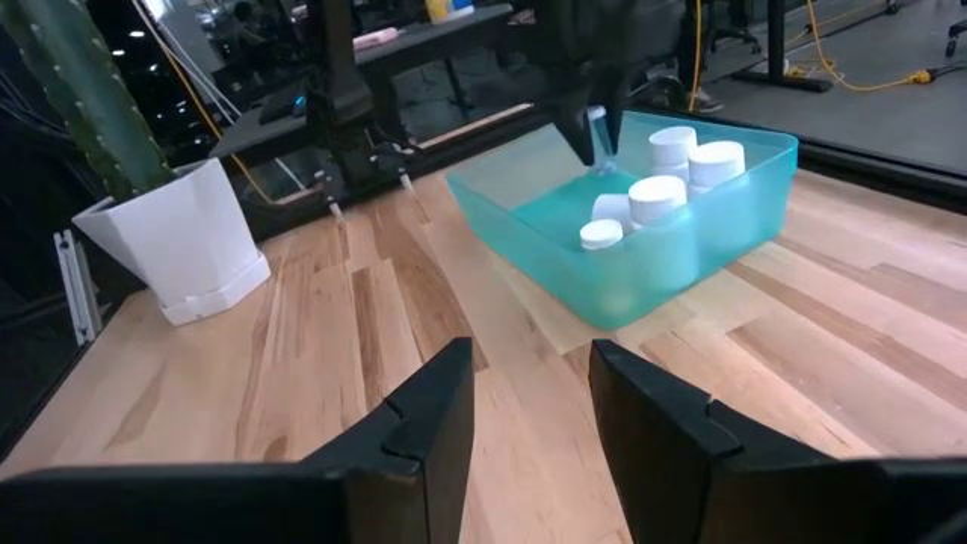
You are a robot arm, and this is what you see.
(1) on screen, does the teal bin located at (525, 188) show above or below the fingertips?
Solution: above
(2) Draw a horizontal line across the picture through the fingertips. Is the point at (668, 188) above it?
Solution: yes
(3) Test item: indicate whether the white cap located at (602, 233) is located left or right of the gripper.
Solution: right
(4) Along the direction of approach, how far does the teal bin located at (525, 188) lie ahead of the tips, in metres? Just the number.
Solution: 0.440
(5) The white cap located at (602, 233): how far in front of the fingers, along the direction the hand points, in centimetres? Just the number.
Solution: 20.5
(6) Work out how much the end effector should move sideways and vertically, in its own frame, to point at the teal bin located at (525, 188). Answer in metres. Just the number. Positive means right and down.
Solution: 0.023, 0.045
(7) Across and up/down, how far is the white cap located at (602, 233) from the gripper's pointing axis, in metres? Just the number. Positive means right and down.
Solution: 0.058, 0.030
